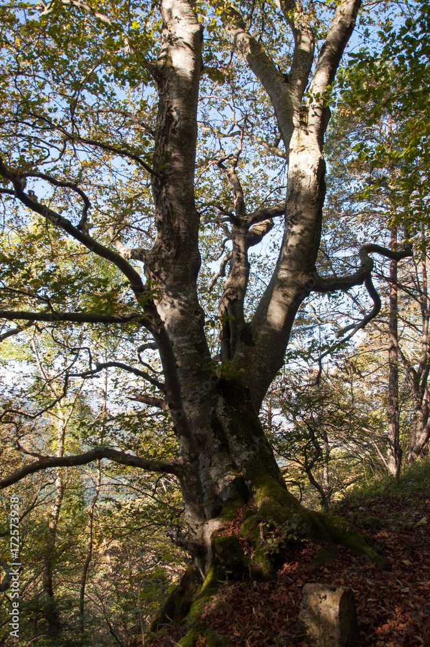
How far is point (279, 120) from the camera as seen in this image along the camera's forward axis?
19.4 feet

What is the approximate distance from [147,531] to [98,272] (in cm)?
736

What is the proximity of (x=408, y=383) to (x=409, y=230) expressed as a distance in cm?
664

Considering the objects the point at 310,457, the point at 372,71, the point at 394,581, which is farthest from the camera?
the point at 310,457

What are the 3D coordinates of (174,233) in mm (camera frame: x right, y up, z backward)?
(-491, 1095, -4570)

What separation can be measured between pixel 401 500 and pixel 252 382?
334 centimetres

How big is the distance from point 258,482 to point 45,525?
931cm

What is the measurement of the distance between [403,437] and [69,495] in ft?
49.1

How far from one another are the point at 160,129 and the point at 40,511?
43.9 feet

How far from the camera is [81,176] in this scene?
7531mm

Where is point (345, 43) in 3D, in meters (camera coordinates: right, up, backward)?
(2.03, 4.37, -5.88)

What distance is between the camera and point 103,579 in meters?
9.26

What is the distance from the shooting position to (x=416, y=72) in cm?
454

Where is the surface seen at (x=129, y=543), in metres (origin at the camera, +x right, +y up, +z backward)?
(-2.05, -5.29, -9.06)

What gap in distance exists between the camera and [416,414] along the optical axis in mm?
11562

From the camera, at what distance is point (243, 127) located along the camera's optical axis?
28.9 feet

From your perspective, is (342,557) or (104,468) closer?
(342,557)

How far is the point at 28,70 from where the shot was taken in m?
4.68

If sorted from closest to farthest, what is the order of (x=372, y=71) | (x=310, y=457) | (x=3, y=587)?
(x=3, y=587), (x=372, y=71), (x=310, y=457)

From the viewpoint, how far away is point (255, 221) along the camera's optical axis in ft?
21.3

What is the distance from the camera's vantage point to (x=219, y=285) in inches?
414

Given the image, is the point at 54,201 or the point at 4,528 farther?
the point at 4,528
